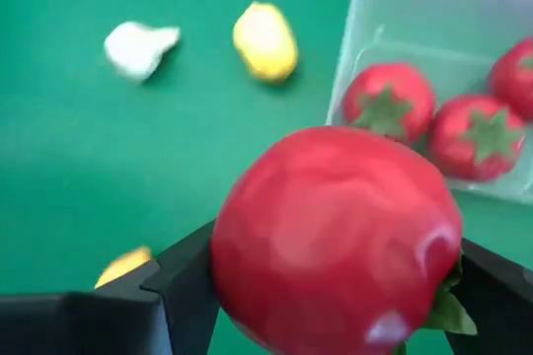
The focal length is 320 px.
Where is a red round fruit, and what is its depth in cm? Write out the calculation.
Position in the image: (476, 141)
Edges: (434, 129), (521, 146)
Apparent size = √((521 - 434)² + (146 - 129)²) = 89 px
Real size ≈ 6.2 cm
Distance from the camera = focal length × real size / apparent size = 320 × 6.2 / 89 = 22.3 cm
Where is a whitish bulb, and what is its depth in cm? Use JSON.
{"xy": [136, 42], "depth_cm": 28.9}
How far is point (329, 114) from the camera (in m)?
0.30
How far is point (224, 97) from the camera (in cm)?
31.7
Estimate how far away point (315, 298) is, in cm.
6.8
